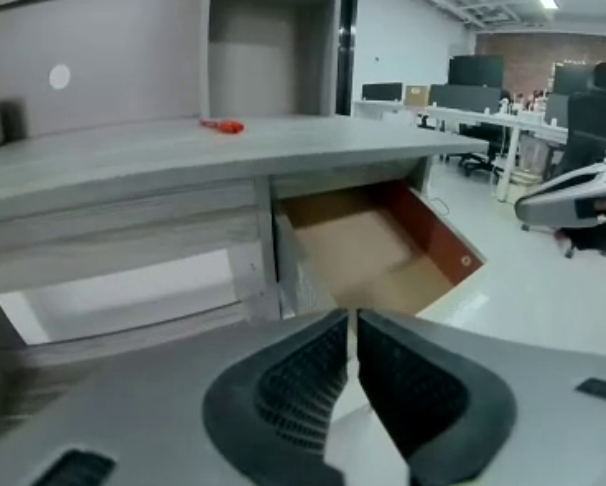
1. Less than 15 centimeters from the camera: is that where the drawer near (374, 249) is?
no
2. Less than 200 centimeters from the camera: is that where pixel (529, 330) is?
yes
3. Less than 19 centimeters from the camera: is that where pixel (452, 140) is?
no
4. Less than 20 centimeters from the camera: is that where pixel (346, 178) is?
no
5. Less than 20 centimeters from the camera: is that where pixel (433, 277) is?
no
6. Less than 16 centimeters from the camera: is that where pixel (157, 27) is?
no
